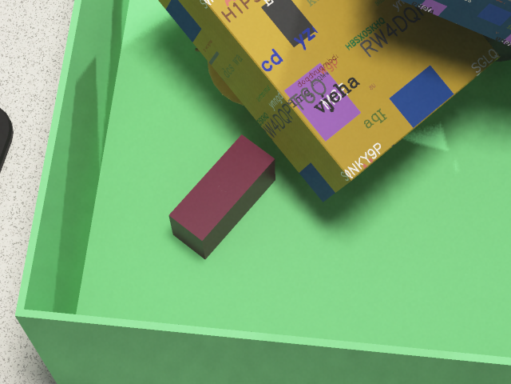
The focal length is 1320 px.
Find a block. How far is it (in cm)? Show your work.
Pixel: (223, 197)
Opposite edges: (182, 242), (263, 150)
Size in pixels = √((263 − 182)² + (242 − 150)²) = 123 px
Real size ≈ 9.4 cm
Distance from the camera = focal length × real size / size in pixels = 1320 × 9.4 / 123 = 100.9 cm
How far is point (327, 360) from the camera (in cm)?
84.6
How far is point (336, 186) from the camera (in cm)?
95.0
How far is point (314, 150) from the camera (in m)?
0.941
